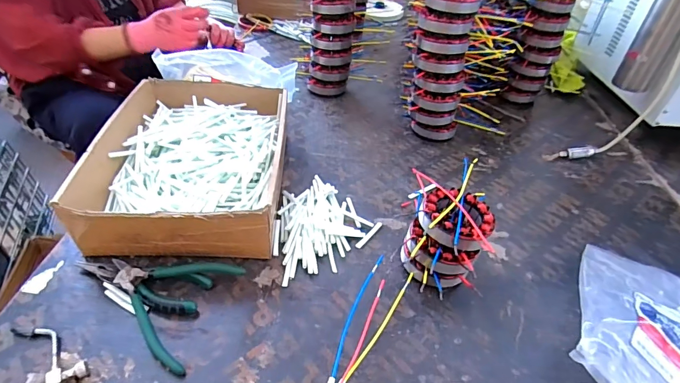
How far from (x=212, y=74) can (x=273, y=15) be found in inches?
20.91

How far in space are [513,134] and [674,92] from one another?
27.5cm

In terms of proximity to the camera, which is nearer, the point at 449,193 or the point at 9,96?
the point at 449,193

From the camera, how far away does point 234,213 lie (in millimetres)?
427

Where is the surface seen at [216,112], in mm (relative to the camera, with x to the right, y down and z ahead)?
(-208, -132, 642)

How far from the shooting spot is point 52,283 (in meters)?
0.444

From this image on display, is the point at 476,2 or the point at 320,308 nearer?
the point at 320,308

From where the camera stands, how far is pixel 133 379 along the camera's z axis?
375 millimetres

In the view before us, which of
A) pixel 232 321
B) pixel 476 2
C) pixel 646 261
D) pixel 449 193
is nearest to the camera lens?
pixel 232 321

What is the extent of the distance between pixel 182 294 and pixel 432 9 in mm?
559

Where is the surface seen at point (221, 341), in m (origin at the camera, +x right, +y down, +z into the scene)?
(-0.127, 0.161, 0.409)

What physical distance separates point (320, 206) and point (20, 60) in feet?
2.681

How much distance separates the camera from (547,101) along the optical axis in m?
0.909

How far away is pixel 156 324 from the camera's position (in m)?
0.413

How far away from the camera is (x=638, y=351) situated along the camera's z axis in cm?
39.0

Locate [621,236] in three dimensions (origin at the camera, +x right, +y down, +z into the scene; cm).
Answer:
(42.1, 6.7, 57.1)

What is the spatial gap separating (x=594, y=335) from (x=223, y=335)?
0.383m

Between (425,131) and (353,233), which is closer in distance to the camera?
(353,233)

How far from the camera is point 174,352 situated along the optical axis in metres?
0.395

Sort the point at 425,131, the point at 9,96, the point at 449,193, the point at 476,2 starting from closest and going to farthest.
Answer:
the point at 449,193 → the point at 476,2 → the point at 425,131 → the point at 9,96

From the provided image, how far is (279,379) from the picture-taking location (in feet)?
1.269

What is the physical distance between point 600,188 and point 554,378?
387mm

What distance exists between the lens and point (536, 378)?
404mm
